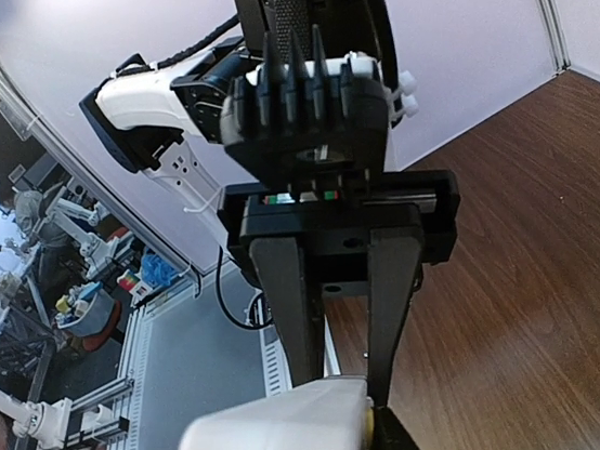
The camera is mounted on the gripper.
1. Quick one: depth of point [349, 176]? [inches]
5.5 inches
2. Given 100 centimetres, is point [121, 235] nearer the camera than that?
no
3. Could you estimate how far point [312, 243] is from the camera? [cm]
14.3 centimetres
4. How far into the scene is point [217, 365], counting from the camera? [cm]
63.3 centimetres
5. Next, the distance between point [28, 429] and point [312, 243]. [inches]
40.3 inches
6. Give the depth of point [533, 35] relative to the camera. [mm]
631 millimetres
